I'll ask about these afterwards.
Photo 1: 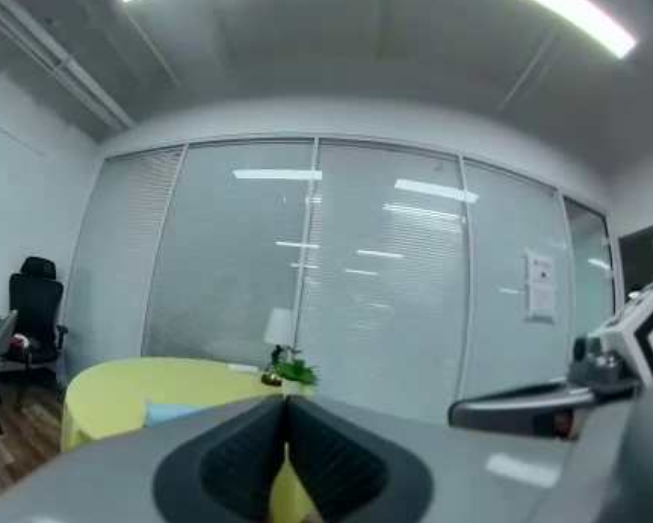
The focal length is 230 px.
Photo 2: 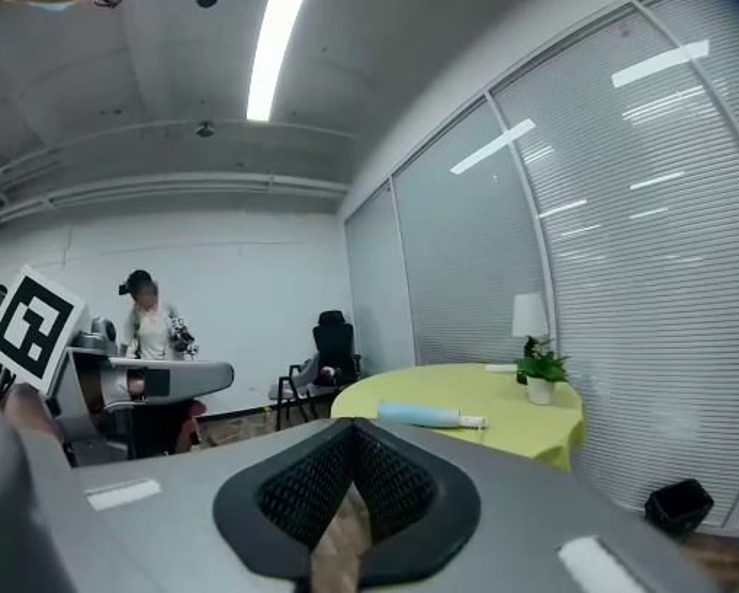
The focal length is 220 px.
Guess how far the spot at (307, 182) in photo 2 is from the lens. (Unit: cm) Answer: Close to 238 cm.
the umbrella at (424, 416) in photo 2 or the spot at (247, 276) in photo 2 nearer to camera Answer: The umbrella at (424, 416) in photo 2, I think.
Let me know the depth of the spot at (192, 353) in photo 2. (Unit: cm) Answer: Roughly 123 cm.
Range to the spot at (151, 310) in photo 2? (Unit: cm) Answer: Roughly 115 cm from the viewpoint.
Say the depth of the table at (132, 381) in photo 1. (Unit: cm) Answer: It's 58 cm away.
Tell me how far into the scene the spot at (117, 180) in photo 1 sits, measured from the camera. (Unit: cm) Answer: Roughly 153 cm from the viewpoint.
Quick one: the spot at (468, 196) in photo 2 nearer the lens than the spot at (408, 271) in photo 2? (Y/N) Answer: Y
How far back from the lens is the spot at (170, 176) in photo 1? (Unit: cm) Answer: I'd say 154 cm.
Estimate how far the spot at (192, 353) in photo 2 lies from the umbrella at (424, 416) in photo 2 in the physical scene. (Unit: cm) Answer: I'd say 153 cm.
